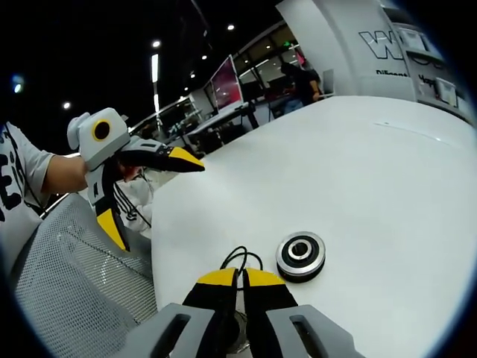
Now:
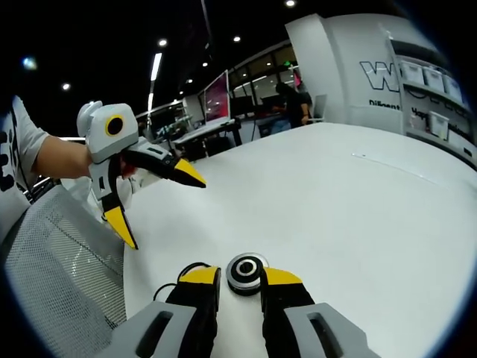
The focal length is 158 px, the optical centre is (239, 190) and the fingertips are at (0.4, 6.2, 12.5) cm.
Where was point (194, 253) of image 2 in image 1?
[229, 243]
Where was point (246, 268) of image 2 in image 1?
[299, 250]
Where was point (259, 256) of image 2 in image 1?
[313, 235]
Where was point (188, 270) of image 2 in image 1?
[228, 261]
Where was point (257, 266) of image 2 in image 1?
[312, 246]
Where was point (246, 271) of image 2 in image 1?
[300, 254]
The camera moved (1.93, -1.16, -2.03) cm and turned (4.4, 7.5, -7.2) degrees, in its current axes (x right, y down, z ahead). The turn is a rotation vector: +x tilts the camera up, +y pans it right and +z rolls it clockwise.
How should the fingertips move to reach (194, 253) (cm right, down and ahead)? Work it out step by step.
Match in image 1: (229, 243)
Lens distortion: small
Without the rotation = (229, 243) rotated by (-4.4, -7.5, 7.2) degrees = (200, 255)
Disparity in x = 200 - 194 = 6 px, too small to triangulate
Estimated depth ≈ 19.2 cm
Right of the camera ≈ -6.1 cm
Down from the camera ≈ 8.3 cm
Offset = (right, down, depth) - fingertips = (-6.1, 8.3, 19.2) - (0.4, 6.2, 12.5) = (-6.5, 2.1, 6.7) cm
Between the fingers? no
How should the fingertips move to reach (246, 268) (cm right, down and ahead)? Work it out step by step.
Match in image 1: (299, 250)
Lens distortion: too large to triangulate
Estimated depth ≈ 13.7 cm
Right of the camera ≈ 0.6 cm
Down from the camera ≈ 7.4 cm
Offset = (right, down, depth) - fingertips = (0.6, 7.4, 13.7) - (0.4, 6.2, 12.5) = (0.2, 1.2, 1.2) cm
Between the fingers? maybe
